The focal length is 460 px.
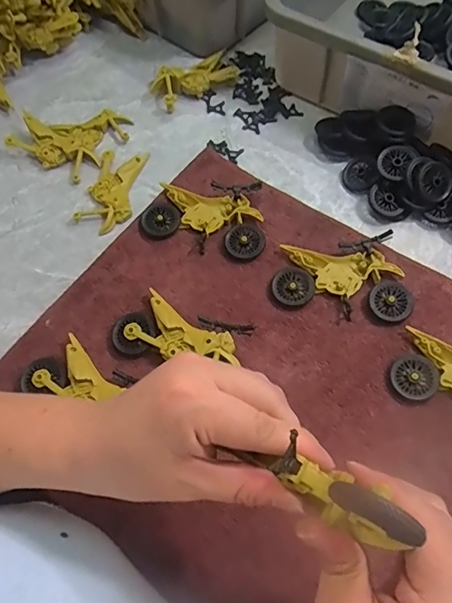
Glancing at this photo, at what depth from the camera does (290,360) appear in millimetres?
387

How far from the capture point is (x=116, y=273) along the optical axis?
428mm

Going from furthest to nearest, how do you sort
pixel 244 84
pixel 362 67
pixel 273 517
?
pixel 244 84 → pixel 362 67 → pixel 273 517

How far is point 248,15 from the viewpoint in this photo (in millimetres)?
557

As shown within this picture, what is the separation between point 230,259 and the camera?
1.409 ft

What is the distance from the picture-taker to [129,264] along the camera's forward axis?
1.417 ft

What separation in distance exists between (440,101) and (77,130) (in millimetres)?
375

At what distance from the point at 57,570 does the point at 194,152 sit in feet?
1.291

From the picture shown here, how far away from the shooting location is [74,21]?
571 millimetres

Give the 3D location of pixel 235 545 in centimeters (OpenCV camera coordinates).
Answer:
(0.7, 17.2, 32.7)

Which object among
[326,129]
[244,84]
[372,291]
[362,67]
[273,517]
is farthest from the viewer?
[244,84]

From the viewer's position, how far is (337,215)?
1.513 ft

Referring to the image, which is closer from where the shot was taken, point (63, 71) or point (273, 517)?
point (273, 517)

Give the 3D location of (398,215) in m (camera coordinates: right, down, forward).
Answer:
(0.167, -0.083, 0.450)

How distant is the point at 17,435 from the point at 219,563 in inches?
6.87

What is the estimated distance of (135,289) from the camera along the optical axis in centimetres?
41.9

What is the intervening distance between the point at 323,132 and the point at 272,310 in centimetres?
21.7

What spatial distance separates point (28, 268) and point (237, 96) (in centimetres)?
30.5

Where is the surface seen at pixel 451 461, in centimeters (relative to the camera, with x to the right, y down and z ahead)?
(16.8, 12.0, 34.5)

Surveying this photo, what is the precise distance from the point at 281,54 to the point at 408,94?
0.510 feet

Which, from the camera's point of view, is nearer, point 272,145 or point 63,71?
point 272,145

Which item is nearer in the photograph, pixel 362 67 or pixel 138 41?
pixel 362 67

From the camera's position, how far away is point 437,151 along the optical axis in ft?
1.463
